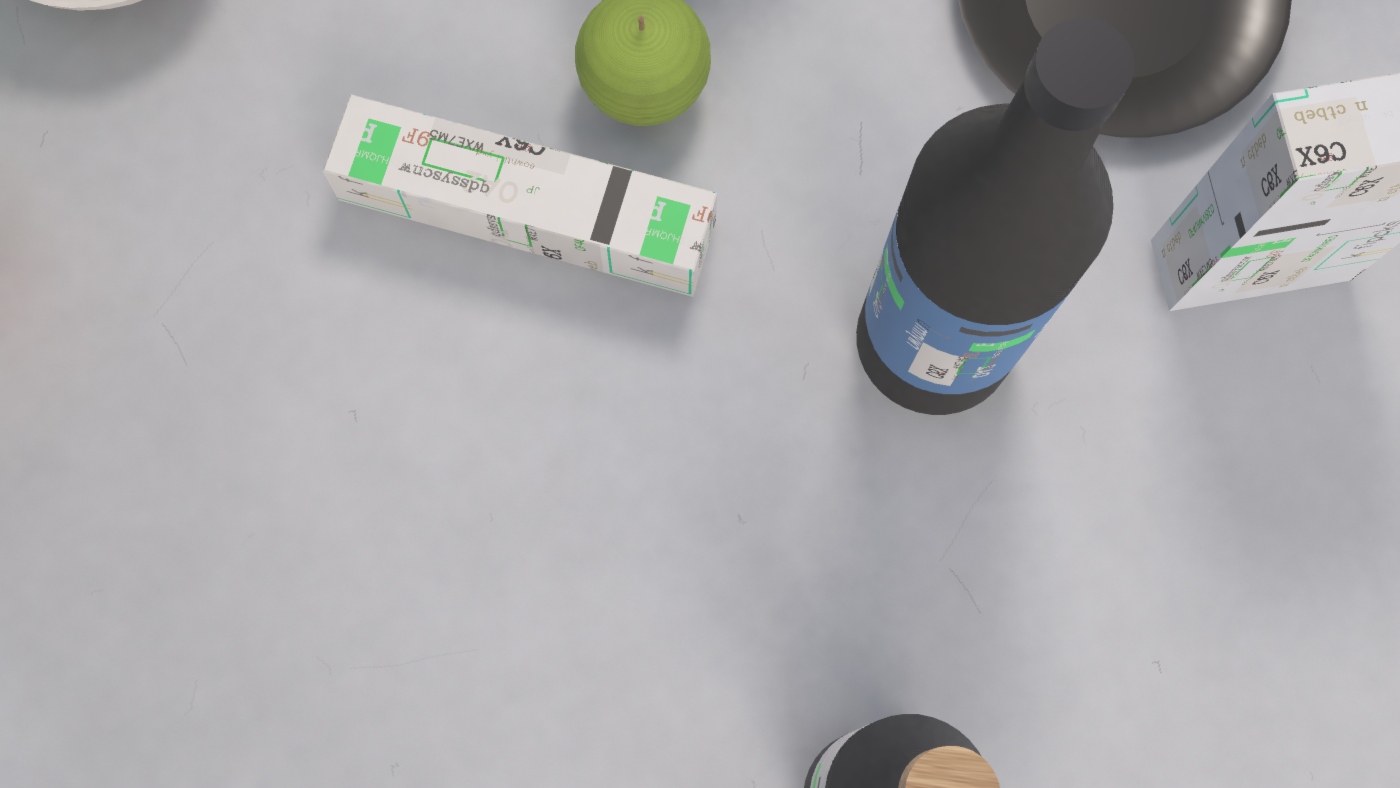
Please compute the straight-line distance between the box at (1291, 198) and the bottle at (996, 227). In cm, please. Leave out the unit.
15.1
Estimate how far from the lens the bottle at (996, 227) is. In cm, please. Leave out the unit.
57.6
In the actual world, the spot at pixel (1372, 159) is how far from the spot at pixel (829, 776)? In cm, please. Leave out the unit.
31.3
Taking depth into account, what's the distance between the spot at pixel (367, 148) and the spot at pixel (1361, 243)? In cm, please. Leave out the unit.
45.4
